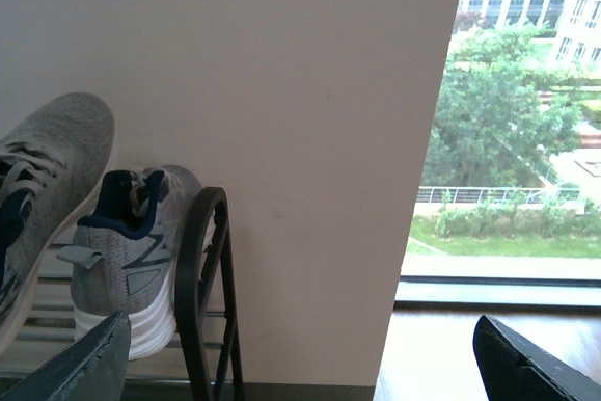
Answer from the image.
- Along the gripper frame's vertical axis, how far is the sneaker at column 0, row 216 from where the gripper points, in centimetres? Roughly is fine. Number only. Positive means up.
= -6
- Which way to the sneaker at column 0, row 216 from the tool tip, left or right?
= left
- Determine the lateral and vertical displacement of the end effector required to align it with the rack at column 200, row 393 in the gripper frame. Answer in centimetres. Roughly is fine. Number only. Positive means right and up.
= [-6, -21]
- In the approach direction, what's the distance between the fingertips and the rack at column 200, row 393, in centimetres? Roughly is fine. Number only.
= 15
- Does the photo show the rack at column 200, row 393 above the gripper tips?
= no
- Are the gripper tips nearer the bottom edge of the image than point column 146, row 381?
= no
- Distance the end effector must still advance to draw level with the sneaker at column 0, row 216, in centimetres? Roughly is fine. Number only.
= 17
